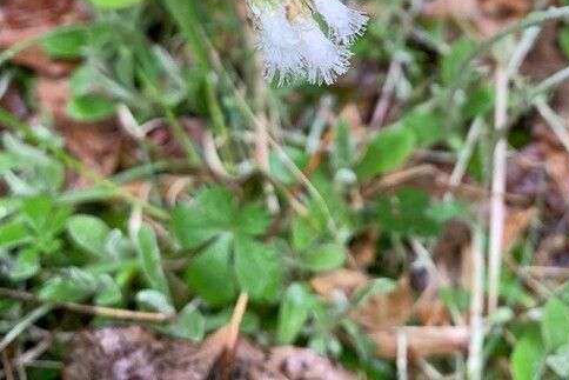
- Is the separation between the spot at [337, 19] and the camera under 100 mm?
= No
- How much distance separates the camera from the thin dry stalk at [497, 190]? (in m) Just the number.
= 0.216
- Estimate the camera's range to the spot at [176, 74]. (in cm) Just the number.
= 22.1
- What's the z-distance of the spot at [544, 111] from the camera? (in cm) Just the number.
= 22.5
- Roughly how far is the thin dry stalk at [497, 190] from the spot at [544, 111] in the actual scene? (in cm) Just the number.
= 1.8
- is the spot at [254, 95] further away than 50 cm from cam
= No
